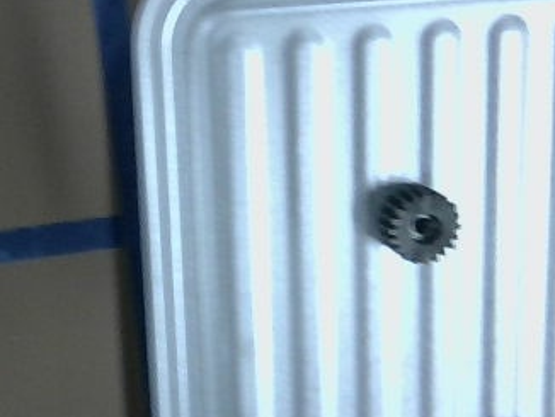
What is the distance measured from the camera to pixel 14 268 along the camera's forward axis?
22.8 cm

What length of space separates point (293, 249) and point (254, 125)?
1.56 inches

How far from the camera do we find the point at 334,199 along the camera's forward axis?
238 mm

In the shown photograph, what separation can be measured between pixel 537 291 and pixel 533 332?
13 mm

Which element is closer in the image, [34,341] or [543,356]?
[34,341]

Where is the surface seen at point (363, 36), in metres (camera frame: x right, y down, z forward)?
(0.025, -0.050, 0.228)

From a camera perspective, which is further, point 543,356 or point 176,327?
point 543,356

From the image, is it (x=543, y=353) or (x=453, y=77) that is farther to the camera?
(x=543, y=353)

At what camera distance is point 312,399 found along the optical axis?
0.251 metres

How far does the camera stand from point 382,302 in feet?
0.812

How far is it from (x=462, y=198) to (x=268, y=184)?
0.059 m

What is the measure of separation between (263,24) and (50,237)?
0.088 meters

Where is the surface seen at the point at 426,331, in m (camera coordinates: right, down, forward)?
(0.045, 0.037, 0.252)

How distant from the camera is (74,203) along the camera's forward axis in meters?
0.227

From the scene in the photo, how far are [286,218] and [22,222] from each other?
7.8 cm

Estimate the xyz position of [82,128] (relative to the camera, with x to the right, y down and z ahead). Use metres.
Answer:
(-0.056, -0.023, 0.222)

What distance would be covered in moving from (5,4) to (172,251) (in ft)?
0.281

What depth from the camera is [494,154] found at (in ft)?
0.798

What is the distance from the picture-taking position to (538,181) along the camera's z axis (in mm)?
248

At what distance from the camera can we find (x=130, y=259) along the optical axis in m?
0.233

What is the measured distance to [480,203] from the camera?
0.807 ft
